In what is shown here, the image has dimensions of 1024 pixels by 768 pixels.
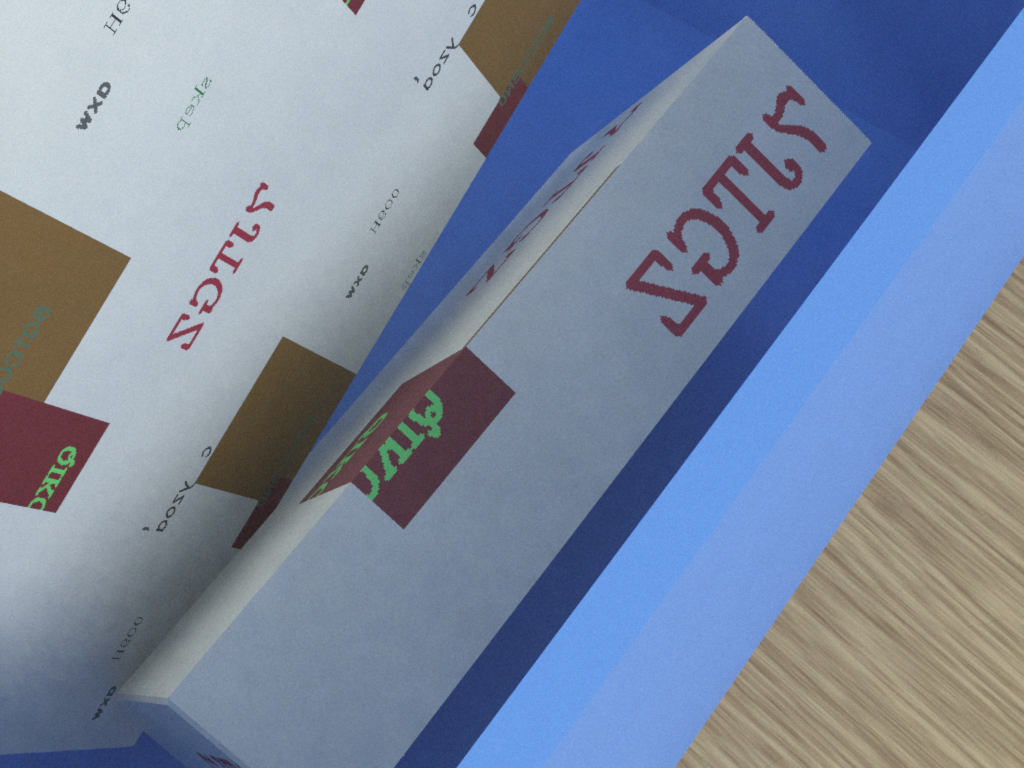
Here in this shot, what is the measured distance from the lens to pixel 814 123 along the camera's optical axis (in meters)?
0.306

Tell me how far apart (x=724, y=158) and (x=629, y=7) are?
146 millimetres

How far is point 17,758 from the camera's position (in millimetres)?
333

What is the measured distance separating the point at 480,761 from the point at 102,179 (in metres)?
0.104

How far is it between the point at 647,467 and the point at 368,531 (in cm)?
11.9

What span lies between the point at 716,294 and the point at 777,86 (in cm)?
4.6

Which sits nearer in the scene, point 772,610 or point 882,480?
point 772,610

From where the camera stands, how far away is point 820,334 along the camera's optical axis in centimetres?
18.8

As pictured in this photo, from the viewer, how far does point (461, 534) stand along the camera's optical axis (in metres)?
0.264

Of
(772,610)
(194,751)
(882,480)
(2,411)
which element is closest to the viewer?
(2,411)

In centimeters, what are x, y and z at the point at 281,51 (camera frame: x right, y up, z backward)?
(-3.6, 5.2, -24.0)

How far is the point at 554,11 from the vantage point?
1.027ft

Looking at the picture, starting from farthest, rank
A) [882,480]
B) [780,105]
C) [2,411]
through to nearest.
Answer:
[882,480], [780,105], [2,411]

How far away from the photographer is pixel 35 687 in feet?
0.895

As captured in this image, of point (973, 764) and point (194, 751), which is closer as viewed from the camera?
point (194, 751)

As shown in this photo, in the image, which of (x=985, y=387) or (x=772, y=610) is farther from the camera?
(x=985, y=387)

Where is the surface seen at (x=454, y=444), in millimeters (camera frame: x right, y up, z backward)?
(-10, -11, -267)

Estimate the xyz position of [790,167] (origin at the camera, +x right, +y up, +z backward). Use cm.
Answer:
(5.5, 4.3, -30.2)

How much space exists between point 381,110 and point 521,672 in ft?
0.437

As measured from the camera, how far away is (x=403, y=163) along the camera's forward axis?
11.47 inches

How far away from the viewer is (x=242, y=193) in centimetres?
25.1

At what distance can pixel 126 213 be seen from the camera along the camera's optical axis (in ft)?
0.746

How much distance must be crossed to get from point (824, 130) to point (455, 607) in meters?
0.123
